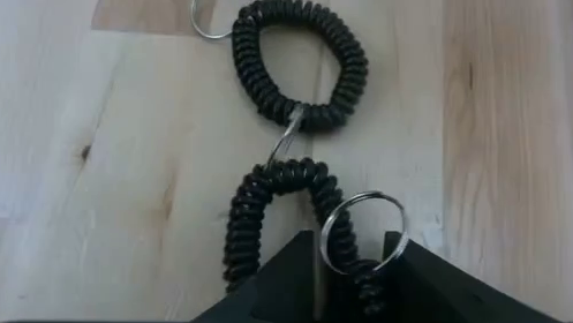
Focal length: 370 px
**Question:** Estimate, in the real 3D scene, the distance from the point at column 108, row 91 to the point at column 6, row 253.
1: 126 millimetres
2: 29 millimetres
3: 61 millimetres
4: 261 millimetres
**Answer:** 3

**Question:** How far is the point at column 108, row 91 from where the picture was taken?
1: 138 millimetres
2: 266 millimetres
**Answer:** 1

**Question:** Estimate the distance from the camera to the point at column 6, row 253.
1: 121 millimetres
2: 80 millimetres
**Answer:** 1

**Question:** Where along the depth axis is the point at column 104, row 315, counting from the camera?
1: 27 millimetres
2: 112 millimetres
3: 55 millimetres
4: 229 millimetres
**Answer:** 2

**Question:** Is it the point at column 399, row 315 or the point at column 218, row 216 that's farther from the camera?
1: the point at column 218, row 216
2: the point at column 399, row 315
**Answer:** 1

